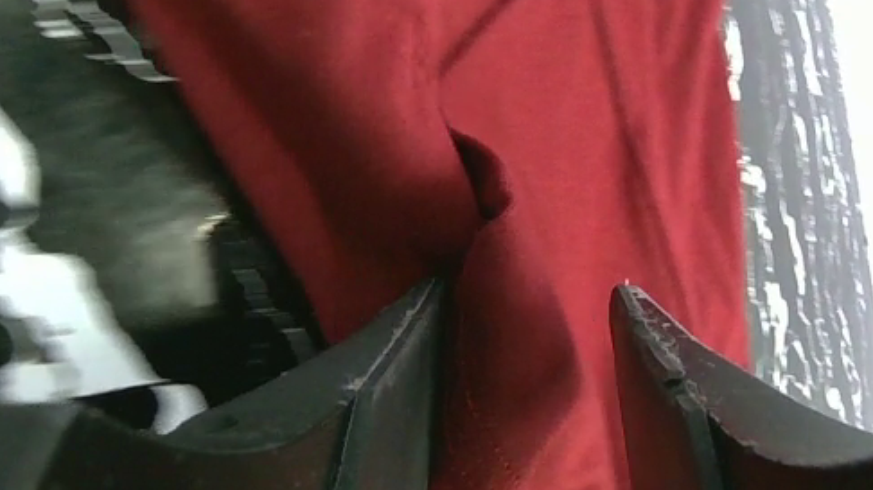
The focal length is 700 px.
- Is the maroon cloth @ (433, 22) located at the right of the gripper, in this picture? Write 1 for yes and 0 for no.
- 0
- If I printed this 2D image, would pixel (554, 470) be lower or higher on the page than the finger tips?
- lower
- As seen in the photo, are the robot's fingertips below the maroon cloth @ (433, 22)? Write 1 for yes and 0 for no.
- 1
